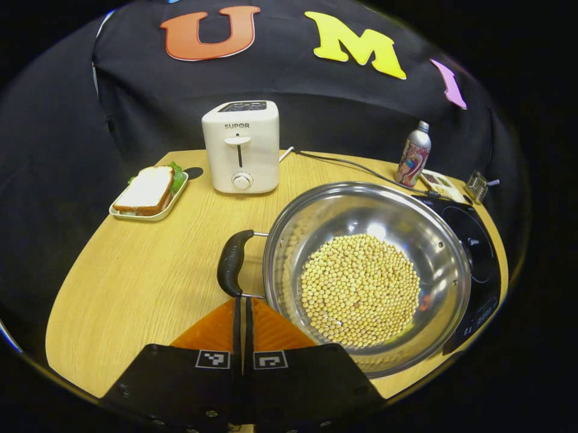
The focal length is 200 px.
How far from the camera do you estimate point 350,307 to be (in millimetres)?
190

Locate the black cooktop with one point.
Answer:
(476, 264)

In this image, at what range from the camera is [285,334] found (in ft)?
0.299

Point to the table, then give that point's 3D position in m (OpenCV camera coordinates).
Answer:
[136,282], at (-0.194, 0.101, 0.178)

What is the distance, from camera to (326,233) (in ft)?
0.823

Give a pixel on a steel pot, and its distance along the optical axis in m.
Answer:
[368,273], 0.225 m

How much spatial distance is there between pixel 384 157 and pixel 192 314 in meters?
0.746

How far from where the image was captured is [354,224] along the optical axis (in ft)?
0.868

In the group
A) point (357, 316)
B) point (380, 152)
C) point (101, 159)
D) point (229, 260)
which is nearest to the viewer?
point (229, 260)

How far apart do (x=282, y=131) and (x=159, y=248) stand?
1.647ft

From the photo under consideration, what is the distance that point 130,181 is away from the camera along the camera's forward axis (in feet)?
0.921

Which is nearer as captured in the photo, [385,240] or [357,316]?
[357,316]

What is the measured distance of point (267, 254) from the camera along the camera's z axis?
16.8cm

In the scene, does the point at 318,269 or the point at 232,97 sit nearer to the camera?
the point at 318,269

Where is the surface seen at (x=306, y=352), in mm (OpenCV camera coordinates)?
(12, 70, 67)

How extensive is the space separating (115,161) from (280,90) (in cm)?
58.6

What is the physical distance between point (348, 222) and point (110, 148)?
0.698 m

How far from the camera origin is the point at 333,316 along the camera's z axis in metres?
0.181

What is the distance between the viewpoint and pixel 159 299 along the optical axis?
0.170 meters

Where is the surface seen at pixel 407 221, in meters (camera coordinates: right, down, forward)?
(0.180, 0.006, 0.248)
